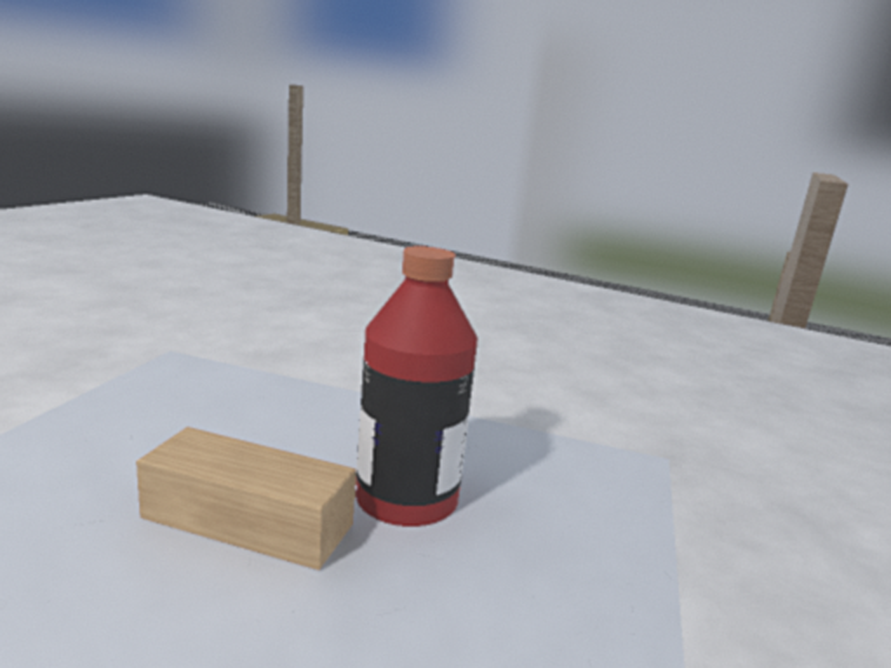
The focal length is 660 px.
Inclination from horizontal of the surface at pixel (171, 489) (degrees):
90
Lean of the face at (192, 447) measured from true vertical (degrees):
90
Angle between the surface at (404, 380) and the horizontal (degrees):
89
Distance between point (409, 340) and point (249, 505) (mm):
125
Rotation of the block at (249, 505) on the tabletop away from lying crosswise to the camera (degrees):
16
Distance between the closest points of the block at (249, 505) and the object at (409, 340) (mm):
14
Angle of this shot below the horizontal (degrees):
20
